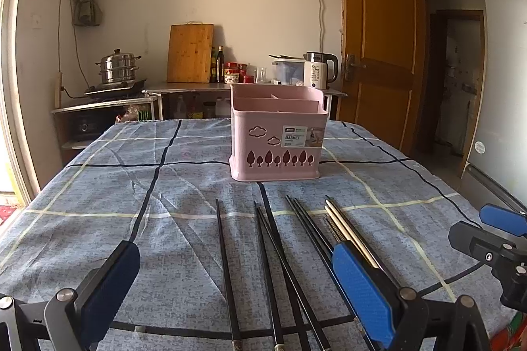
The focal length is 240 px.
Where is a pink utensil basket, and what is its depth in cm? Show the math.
Pixel: (278, 123)
Edge pixels: (231, 132), (324, 134)
Size in the image = sqrt((324 - 231)^2 + (134 - 132)^2) = 93 px
Physical size ≈ 14.4 cm
Depth = focal length * physical size / size in the image = 240 * 14.4 / 93 = 37.2 cm
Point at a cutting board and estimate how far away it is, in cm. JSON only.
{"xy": [190, 41], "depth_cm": 150.9}
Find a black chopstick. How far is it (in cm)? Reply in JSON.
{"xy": [272, 229], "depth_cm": 27.4}
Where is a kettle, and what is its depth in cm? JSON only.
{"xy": [316, 66], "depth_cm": 126.8}
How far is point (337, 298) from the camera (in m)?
0.185
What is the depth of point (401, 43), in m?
1.278
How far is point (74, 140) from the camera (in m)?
1.381
